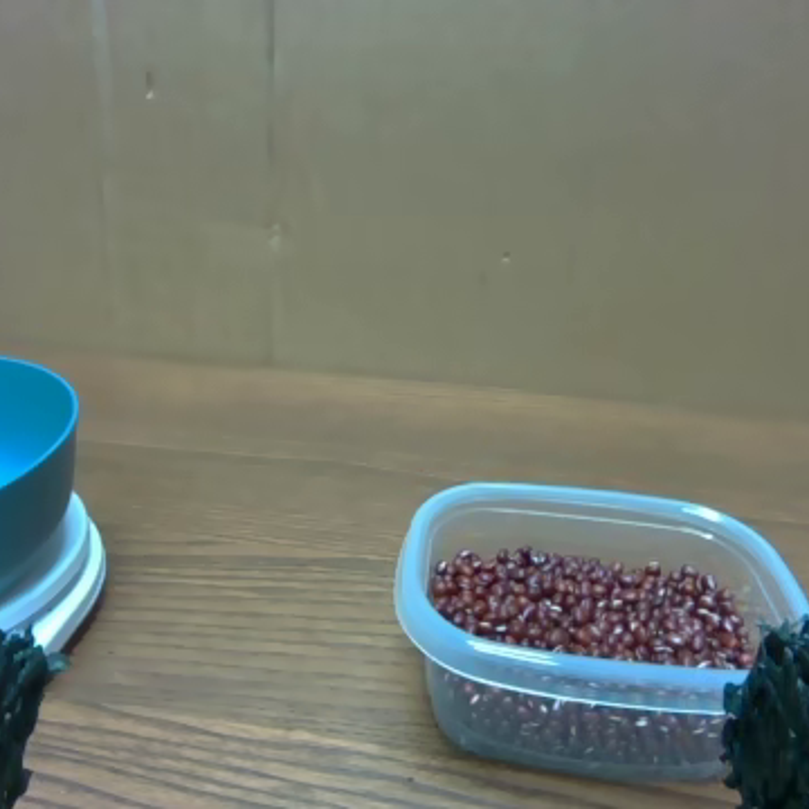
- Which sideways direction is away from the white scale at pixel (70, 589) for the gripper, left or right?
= right
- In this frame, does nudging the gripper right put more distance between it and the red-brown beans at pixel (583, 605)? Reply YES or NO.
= NO
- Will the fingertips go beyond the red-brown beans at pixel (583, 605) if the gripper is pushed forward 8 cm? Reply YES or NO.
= NO
